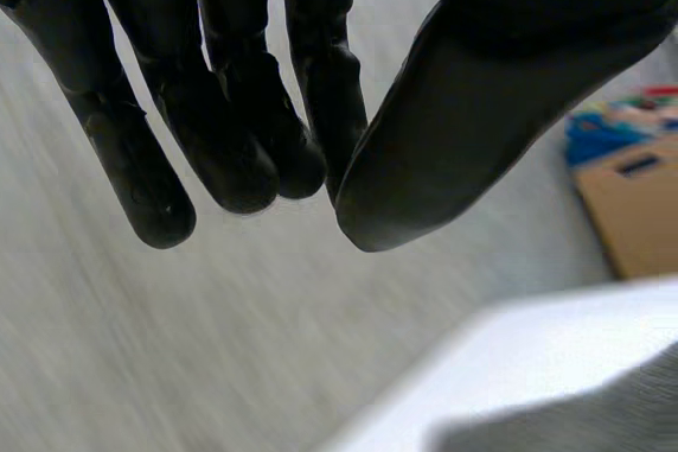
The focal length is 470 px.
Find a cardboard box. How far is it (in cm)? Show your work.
Position in the image: (637, 203)
Edges: (625, 148), (640, 276)
Size in pixels = sqrt((640 - 625)^2 + (276 - 148)^2) = 129 px
True size: about 31.6 cm
Depth = focal length * true size / size in pixels = 470 * 31.6 / 129 = 115.1 cm
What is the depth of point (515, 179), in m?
1.119
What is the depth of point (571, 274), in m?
1.146
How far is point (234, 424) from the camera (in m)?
0.606
